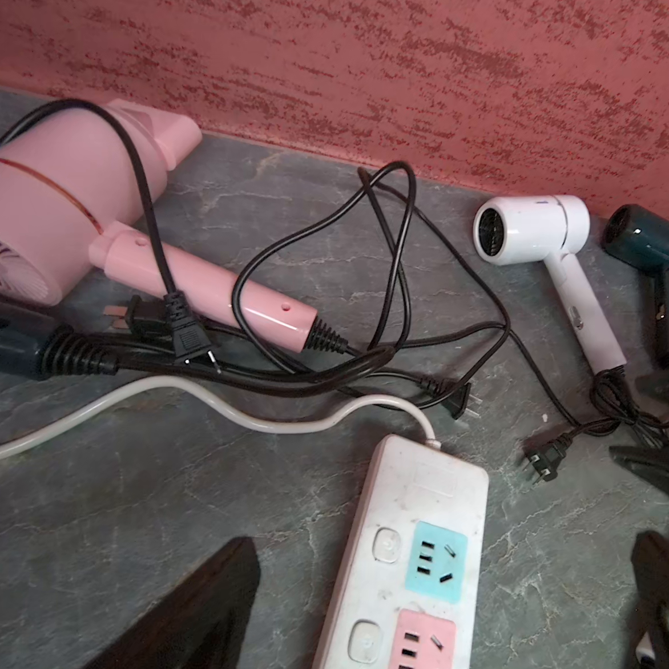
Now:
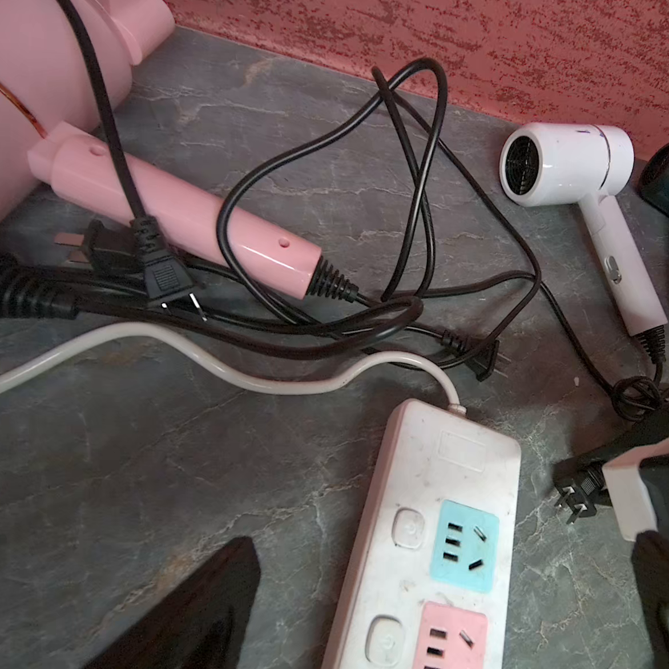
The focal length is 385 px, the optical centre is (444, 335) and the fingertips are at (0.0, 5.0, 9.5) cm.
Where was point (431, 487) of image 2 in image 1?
[407, 509]
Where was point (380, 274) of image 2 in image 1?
[367, 329]
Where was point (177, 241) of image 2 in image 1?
[199, 309]
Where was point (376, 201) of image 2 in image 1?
[365, 266]
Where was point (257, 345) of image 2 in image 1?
[262, 392]
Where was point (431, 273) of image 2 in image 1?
[408, 326]
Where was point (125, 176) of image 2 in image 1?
[161, 260]
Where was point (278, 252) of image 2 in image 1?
[281, 315]
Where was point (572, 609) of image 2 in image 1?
[541, 625]
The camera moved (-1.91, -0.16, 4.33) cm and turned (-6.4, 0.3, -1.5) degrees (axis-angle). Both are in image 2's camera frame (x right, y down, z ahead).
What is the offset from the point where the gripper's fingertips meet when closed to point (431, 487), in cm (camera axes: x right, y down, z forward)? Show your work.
Match in image 1: (407, 509)
Lens distortion: small
With the camera's turn undone = (407, 509) rotated by (6.4, -0.3, 1.5) degrees = (403, 459)
Parallax in x = 403 - 431 = -28 px
Pixels from centre = 403 - 444 = -41 px
Depth = (focal length × move right - pixels from centre × move ahead) / parallax = (385 × (-1.91) - (-41) × 4.33) / (-28) = (-735.35 - (-177.53)) / (-28) = -557.82 / (-28) = 19.9 cm
Right of the camera ≈ -0.7 cm
Down from the camera ≈ 7.3 cm
Offset = (right, down, depth) - fingertips = (-0.7, 7.3, 19.9) - (0.0, 5.0, 9.5) = (-0.7, 2.3, 10.4) cm
Would the fingertips close on that exact spot? no
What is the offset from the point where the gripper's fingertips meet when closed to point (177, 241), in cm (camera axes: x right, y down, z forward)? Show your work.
Match in image 1: (199, 309)
Lens distortion: small, but non-square pixels can throw off triangulation
Estimated depth ≈ 19.9 cm
Right of the camera ≈ -13.8 cm
Down from the camera ≈ -4.6 cm
Offset = (right, down, depth) - fingertips = (-13.8, -4.6, 19.9) - (0.0, 5.0, 9.5) = (-13.8, -9.6, 10.4) cm
Would the fingertips close on that exact spot? no
